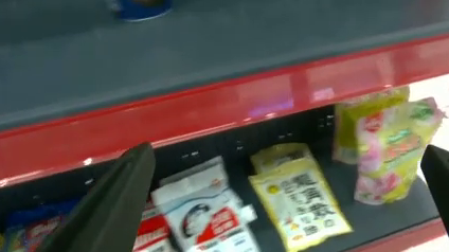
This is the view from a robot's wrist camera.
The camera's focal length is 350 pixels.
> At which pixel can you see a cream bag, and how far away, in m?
(295, 203), 0.667m
